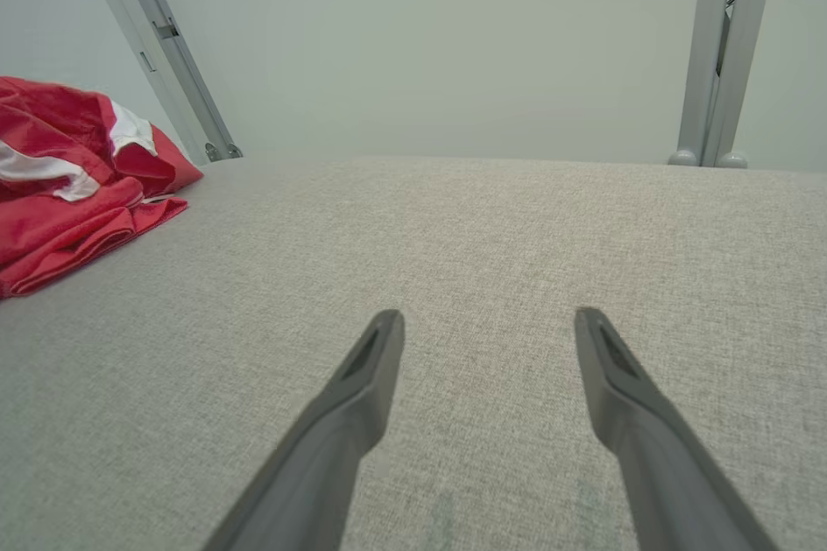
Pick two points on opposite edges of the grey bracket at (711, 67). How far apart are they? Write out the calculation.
Physical size ≈ 7.6 cm
Edge pixels: (688, 64), (749, 72)
Size in the image = √((749 - 688)² + (72 - 64)²) = 62 px
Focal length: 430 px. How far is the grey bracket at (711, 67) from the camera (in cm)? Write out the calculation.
Depth = focal length × physical size / size in the image = 430 × 7.6 / 62 = 52.7 cm
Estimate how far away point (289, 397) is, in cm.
19.5
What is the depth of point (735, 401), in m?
0.16
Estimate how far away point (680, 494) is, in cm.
6.4
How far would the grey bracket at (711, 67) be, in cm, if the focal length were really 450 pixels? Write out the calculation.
Depth = focal length × physical size / size in the image = 450 × 7.6 / 62 = 55.2 cm
